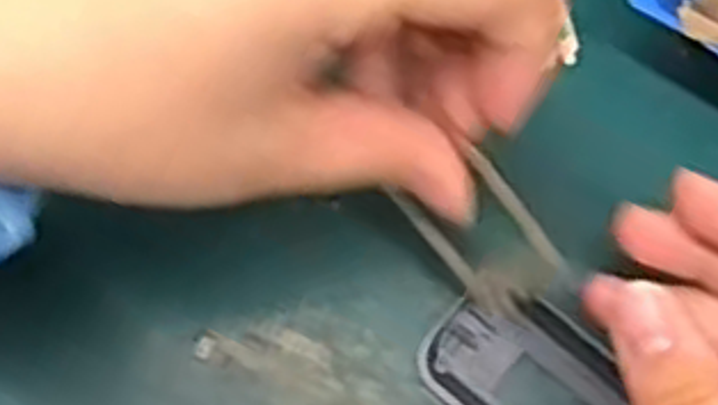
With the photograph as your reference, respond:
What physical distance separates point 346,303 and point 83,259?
7.4cm

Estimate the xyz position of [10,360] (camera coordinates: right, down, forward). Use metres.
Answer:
(-0.096, 0.043, 0.372)

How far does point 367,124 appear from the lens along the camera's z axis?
0.287m

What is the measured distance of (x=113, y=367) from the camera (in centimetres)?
37.5

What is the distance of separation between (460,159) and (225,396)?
0.369 ft

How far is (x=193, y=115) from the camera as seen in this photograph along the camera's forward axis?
0.838ft

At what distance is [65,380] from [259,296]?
5.8 centimetres

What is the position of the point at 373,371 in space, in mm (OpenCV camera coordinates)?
(4, 46, 373)

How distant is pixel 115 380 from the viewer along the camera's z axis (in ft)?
1.229

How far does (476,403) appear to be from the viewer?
14.44 inches

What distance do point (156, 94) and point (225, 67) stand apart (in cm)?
1.4

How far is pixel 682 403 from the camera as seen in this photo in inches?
10.79

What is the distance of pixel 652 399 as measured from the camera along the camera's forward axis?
27.8 centimetres

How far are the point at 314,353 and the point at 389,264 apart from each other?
3.2 centimetres

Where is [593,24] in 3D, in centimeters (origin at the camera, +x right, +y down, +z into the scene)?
(6.7, -5.1, 39.1)

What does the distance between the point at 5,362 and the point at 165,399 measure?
45mm

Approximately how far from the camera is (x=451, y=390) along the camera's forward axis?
0.367m

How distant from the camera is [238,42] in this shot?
0.814 feet
